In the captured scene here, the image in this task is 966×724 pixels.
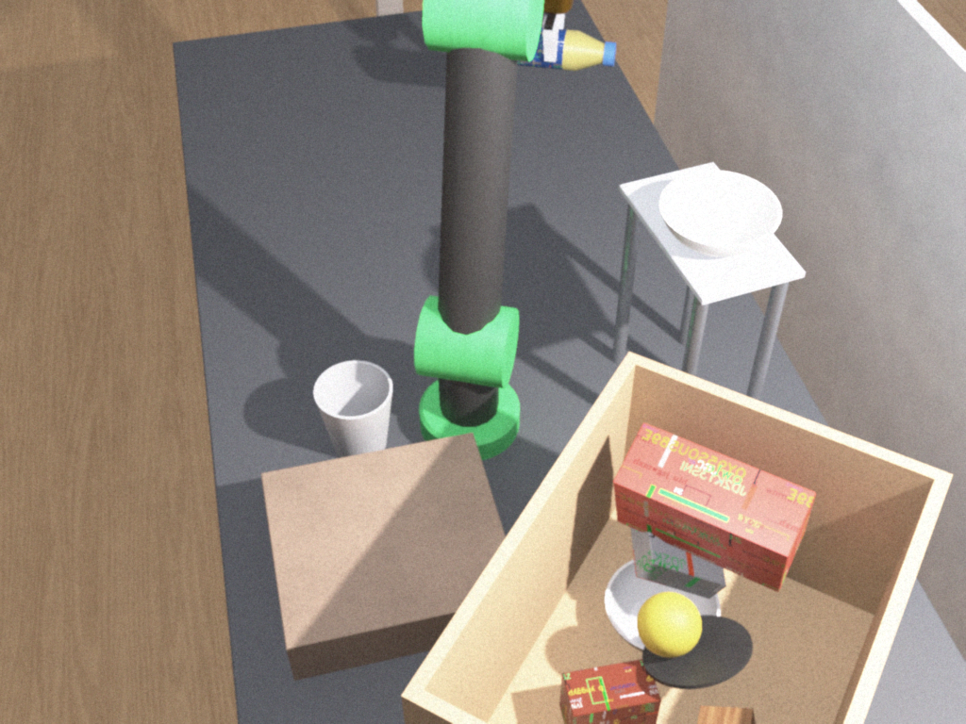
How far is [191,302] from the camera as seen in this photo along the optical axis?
2.571m

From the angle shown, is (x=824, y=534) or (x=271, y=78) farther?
(x=271, y=78)

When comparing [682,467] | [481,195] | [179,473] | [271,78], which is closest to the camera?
[682,467]

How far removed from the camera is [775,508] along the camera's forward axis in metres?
0.987

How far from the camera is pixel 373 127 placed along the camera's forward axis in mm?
1713

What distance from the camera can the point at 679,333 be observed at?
1393 mm

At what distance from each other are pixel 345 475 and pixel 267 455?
138 mm

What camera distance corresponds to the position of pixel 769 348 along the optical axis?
1.201 metres

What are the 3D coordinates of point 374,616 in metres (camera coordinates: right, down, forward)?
(-0.101, 0.236, 1.076)

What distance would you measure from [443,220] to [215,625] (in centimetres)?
114.3

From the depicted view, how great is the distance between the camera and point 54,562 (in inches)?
82.72

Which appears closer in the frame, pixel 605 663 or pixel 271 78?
pixel 605 663

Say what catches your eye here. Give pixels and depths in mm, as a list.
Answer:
- ball (669, 624): 996 mm

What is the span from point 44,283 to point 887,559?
6.861ft

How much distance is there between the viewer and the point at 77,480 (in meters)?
2.230

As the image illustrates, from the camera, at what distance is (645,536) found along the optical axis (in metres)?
1.085

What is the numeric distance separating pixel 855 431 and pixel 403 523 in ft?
2.553

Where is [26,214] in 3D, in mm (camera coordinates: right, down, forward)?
(-1097, -355, 2788)
